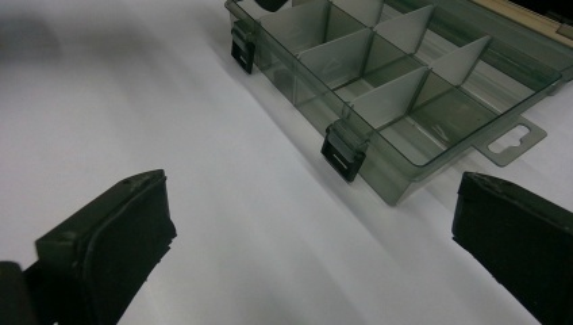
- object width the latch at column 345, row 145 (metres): 0.025
